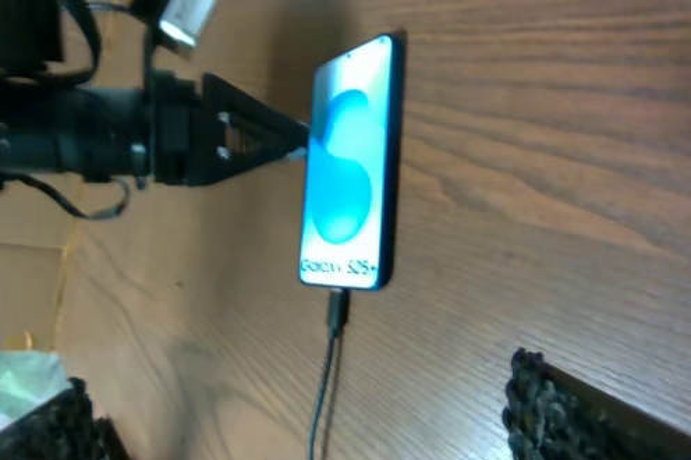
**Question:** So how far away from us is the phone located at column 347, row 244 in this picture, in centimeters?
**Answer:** Maybe 28.1 centimeters.

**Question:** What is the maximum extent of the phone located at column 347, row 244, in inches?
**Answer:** About 6.1 inches.

